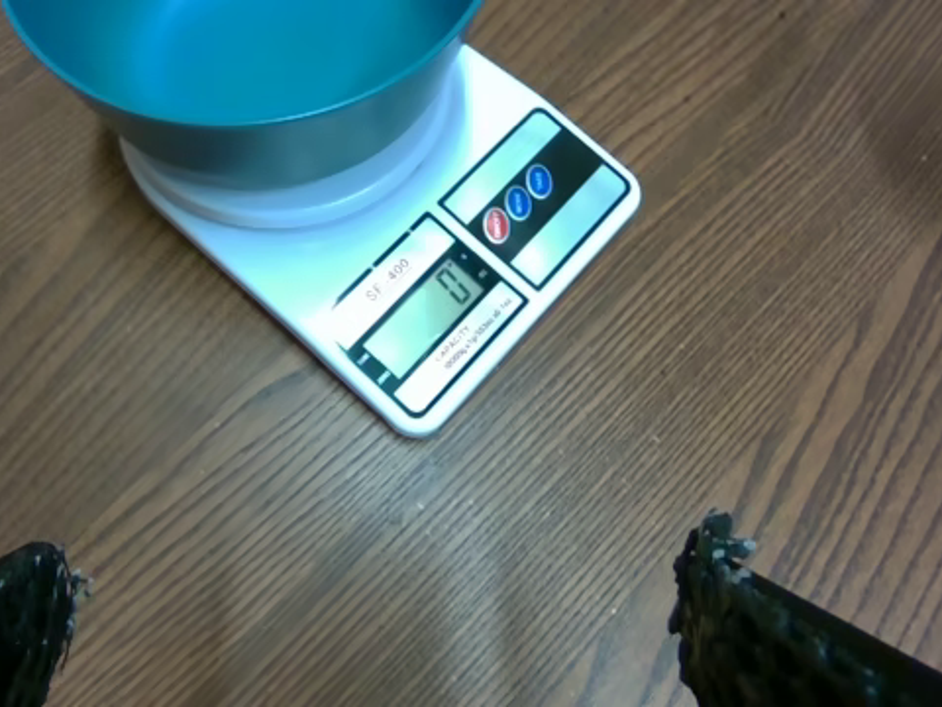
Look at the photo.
The white scale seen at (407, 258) lies to the gripper's right.
The axial distance from the jaws to the white scale is 17.8 centimeters.
